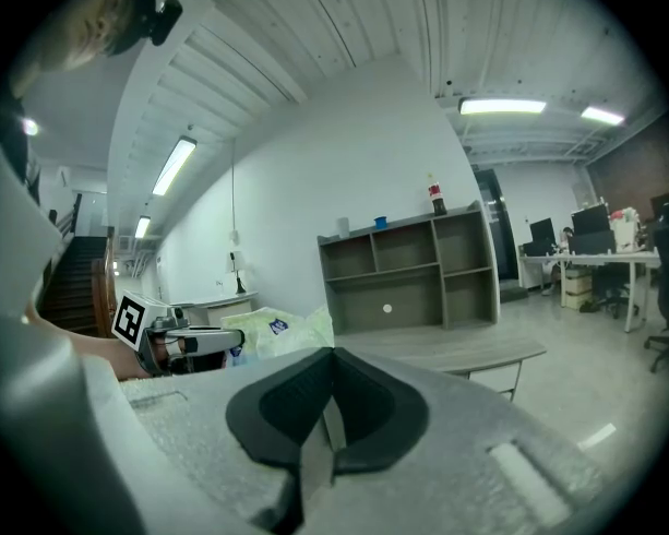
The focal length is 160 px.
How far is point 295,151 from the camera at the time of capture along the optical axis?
3.817 feet

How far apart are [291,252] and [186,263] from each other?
2202 mm

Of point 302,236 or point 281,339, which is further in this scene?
point 302,236

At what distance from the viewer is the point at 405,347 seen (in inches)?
26.07

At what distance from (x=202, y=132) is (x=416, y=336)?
274.5cm

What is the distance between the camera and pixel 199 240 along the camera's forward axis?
6.029 feet

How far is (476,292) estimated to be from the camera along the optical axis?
729 millimetres

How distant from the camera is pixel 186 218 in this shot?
207.2cm

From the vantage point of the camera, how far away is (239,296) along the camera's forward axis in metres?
1.003

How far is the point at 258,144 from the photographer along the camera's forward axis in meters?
1.350

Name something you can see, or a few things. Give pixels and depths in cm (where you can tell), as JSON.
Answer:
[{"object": "pack", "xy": [275, 330], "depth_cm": 19.9}, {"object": "shelf", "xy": [410, 272]}]

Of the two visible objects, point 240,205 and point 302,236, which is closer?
point 302,236

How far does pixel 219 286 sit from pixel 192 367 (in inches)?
65.41

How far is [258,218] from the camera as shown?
4.398 ft

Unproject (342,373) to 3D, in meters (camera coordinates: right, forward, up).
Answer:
(0.005, 0.094, -0.067)

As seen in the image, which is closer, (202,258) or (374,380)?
(374,380)

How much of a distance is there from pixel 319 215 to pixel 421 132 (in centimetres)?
87.3

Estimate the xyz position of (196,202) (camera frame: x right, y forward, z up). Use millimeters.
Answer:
(-2015, 1894, 946)
